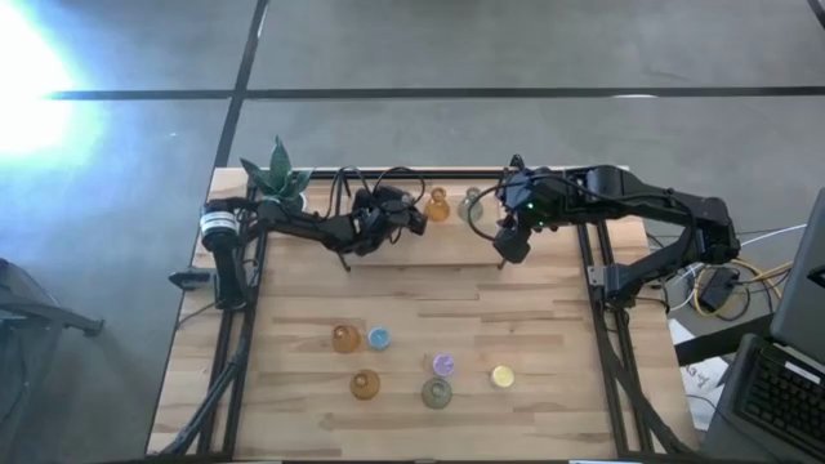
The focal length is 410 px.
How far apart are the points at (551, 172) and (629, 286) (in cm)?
32.7
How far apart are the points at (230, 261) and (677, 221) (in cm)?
78.7
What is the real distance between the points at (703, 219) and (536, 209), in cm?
24.5
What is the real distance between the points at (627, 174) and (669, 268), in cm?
29.2
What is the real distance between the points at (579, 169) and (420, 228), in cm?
41.8
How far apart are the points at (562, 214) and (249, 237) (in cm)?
52.9
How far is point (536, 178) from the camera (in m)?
0.611
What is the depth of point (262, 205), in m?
0.726
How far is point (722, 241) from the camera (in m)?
0.641
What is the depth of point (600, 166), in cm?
61.8
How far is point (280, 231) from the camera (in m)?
0.757
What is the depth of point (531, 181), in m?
0.620
